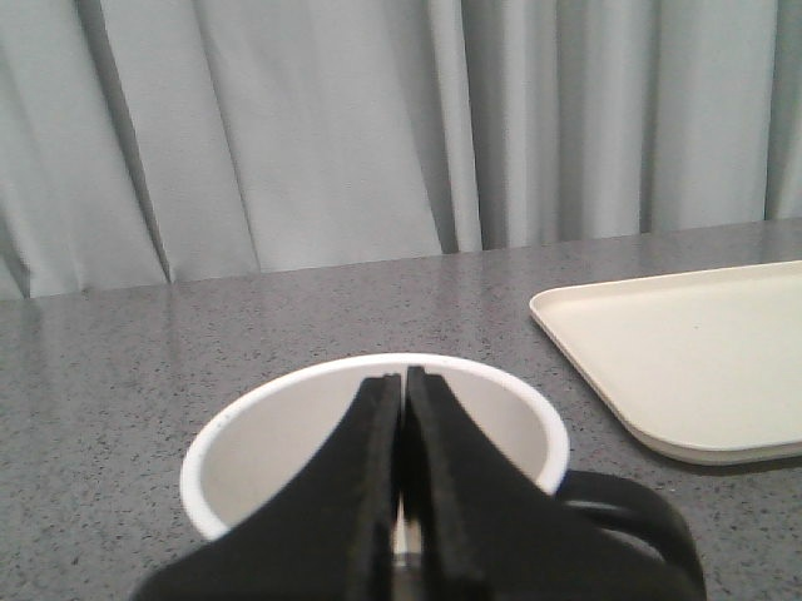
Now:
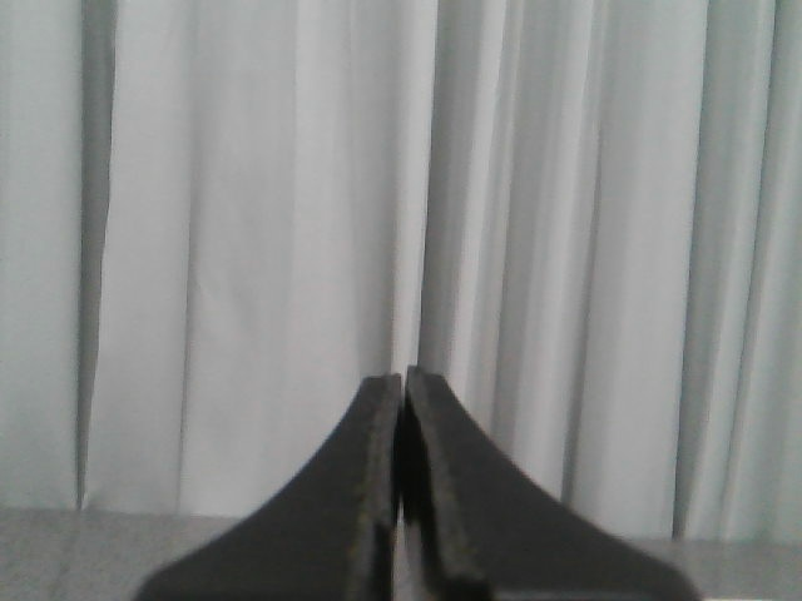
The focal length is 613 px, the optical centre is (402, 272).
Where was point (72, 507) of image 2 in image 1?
[162, 280]
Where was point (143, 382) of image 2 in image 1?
[189, 154]
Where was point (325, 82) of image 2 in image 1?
out of view
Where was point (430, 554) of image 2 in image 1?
on the gripper
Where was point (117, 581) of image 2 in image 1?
[216, 331]
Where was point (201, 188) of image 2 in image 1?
out of view
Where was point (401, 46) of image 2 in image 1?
out of view
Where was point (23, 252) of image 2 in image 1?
[21, 35]
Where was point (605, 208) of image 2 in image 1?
out of view
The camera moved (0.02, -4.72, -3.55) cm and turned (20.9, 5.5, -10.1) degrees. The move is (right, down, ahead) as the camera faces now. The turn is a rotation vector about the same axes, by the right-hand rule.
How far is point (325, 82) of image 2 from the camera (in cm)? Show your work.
In image 1: out of view, so can't triangulate
Estimated depth ≈ 64.7 cm
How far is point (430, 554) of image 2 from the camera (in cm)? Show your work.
In image 1: it moves with the camera, so can't triangulate
Estimated depth ≈ 7.2 cm
